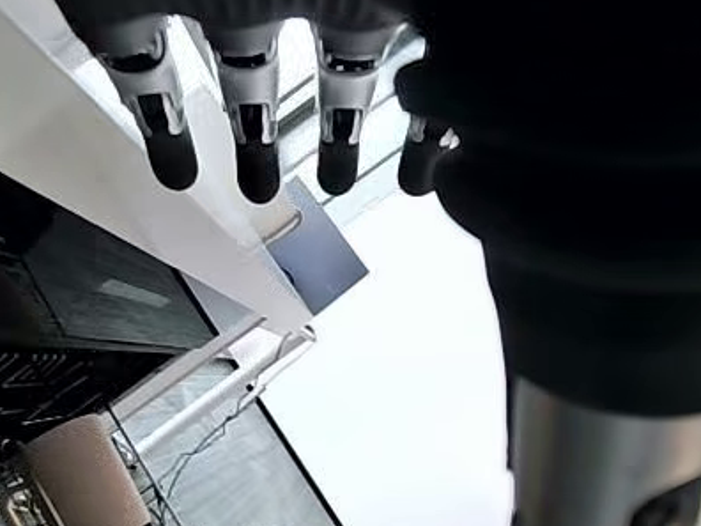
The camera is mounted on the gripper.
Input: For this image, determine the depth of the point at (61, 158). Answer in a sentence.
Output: The distance from the camera to the point at (61, 158) is 0.216 m.
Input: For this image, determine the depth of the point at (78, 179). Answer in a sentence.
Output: The distance from the camera to the point at (78, 179) is 0.238 m.
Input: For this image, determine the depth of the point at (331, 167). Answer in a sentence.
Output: The distance from the camera to the point at (331, 167) is 0.169 m.
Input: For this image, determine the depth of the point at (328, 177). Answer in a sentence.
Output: The distance from the camera to the point at (328, 177) is 0.172 m.
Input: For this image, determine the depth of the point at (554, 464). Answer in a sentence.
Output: The distance from the camera to the point at (554, 464) is 0.090 m.
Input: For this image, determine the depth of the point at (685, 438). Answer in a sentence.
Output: The distance from the camera to the point at (685, 438) is 0.079 m.
